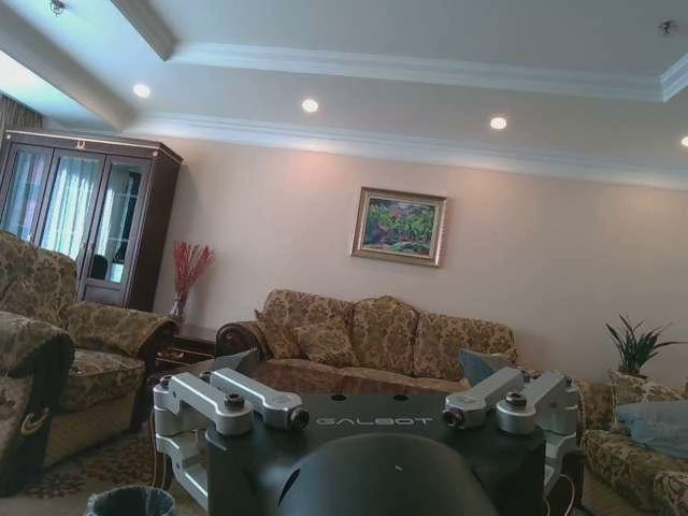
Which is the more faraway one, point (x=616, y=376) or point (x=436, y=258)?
point (x=436, y=258)
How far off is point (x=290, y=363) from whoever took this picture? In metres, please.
2.91
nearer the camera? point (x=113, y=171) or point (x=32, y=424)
point (x=32, y=424)
